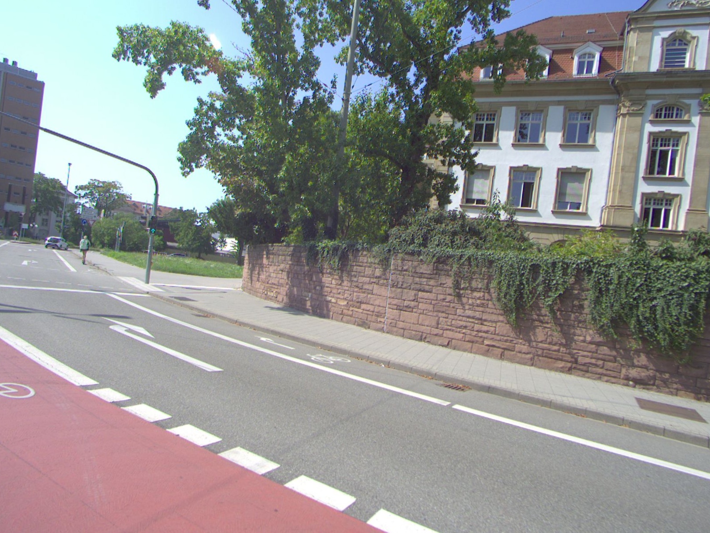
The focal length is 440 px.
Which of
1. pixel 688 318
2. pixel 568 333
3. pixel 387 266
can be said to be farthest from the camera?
pixel 387 266

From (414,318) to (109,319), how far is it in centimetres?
747

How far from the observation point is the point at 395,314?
12487 mm

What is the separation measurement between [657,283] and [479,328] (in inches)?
148

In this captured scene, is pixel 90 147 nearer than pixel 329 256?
No

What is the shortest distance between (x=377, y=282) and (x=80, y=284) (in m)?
11.5

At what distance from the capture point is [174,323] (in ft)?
33.6

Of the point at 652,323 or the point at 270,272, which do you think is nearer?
the point at 652,323

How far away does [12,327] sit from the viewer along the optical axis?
7071 millimetres

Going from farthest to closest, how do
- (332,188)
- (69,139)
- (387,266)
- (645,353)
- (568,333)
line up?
1. (69,139)
2. (332,188)
3. (387,266)
4. (568,333)
5. (645,353)

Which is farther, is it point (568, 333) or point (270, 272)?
point (270, 272)

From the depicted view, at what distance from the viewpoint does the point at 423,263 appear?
12020mm

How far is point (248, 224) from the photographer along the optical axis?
66.2 ft

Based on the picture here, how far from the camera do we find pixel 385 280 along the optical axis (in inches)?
504

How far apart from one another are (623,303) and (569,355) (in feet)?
4.99

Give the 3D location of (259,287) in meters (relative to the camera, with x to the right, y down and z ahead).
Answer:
(-4.30, 0.92, 19.56)

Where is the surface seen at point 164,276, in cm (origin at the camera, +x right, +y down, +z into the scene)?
(-1150, 56, 2601)

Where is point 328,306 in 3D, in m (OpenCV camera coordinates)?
(-0.89, 1.28, 14.60)

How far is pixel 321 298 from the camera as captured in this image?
14.9 m

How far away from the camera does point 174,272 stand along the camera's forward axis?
101 ft

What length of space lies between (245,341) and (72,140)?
13691mm

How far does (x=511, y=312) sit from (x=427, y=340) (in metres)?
2.39

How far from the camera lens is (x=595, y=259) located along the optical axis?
9.50 m
